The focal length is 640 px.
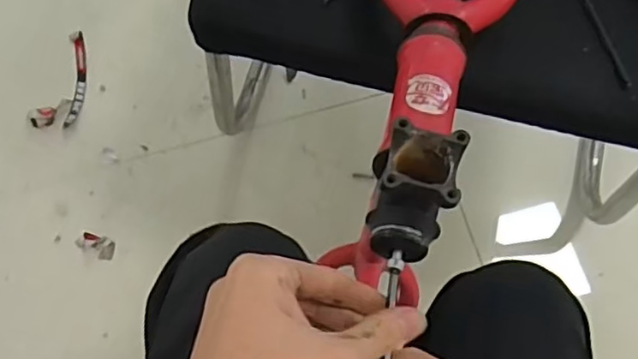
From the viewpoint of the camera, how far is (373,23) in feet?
1.72

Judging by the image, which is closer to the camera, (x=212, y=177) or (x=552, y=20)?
(x=552, y=20)

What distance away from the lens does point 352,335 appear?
30.7 cm

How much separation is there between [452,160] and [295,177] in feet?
2.11

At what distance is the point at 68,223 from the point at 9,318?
0.15m

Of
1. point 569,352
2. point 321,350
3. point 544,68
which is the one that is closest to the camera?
point 321,350

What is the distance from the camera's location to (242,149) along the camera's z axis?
96.2cm

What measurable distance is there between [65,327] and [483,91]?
2.248 feet

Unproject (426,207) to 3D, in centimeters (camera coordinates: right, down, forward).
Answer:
(6.0, 1.6, 36.0)

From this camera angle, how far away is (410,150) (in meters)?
0.36

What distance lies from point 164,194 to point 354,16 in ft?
1.72

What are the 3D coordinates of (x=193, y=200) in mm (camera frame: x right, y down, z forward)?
(-187, 31, 946)

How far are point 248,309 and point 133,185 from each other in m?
0.71

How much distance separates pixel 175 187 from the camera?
0.95m

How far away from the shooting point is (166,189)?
954 mm

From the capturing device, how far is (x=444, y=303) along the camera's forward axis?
1.506ft

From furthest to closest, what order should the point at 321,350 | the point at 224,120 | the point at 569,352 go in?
the point at 224,120, the point at 569,352, the point at 321,350

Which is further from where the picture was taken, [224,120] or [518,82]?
[224,120]

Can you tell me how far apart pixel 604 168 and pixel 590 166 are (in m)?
0.03

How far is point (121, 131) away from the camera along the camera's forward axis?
97.8 cm

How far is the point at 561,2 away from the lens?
20.37 inches

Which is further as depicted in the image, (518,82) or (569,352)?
(518,82)

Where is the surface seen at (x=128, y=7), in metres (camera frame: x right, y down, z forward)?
(-0.313, -0.284, 1.037)
